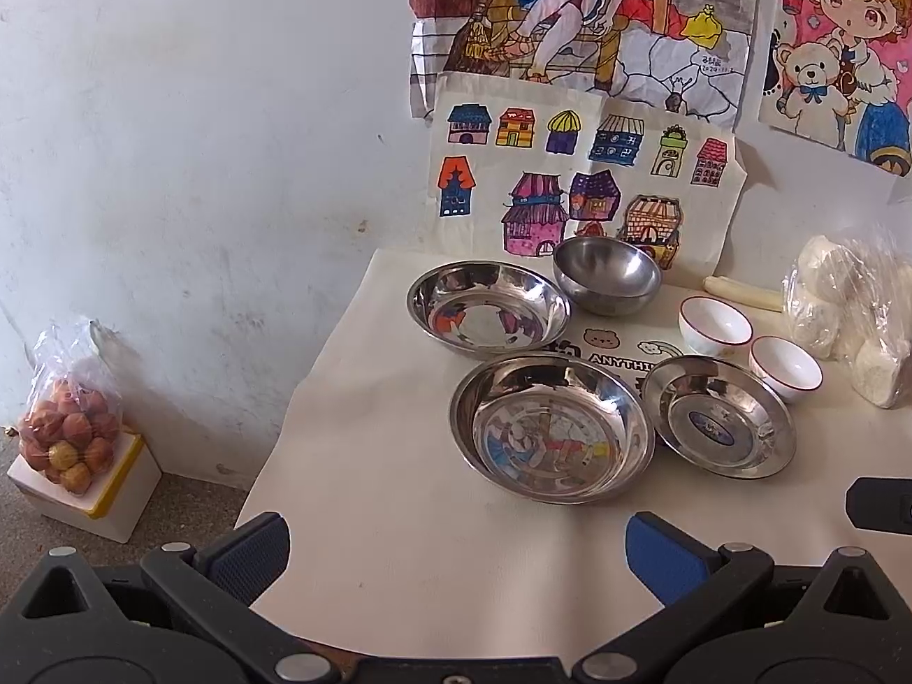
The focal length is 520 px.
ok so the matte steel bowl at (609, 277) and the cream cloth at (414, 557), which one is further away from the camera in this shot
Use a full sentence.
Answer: Of the two, the matte steel bowl at (609, 277) and the cream cloth at (414, 557), the farther is the matte steel bowl.
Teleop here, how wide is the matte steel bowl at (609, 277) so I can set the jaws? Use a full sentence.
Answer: Side to side, the width of the matte steel bowl at (609, 277) is about 4.9 in.
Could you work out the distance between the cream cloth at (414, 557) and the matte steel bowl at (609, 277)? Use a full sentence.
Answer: Going straight from the cream cloth at (414, 557) to the matte steel bowl at (609, 277) covers 15.7 in.
